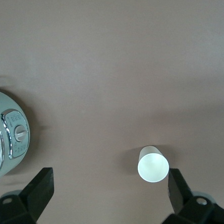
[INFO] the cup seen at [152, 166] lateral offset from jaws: Right: 82 millimeters
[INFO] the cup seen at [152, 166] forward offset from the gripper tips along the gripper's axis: 308 millimeters
